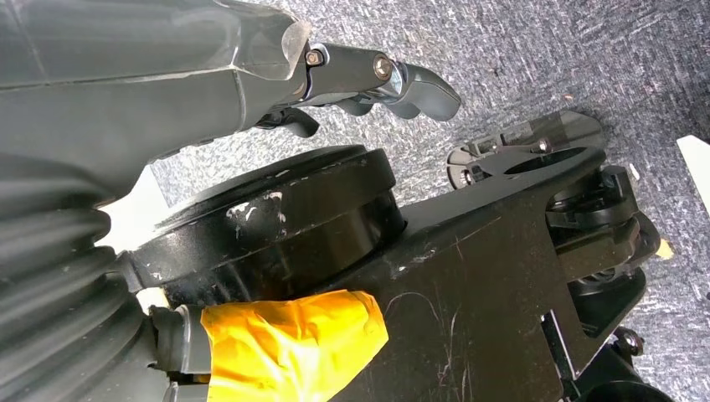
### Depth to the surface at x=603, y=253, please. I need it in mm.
Somewhere near 215 mm.

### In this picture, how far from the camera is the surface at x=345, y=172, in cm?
Its depth is about 14.8 cm.

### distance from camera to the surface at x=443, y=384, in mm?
Its depth is about 153 mm.

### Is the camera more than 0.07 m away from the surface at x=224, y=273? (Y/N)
Y

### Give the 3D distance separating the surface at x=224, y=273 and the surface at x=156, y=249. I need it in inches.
Roughly 1.1 in.

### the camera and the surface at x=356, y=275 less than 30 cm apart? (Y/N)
Y

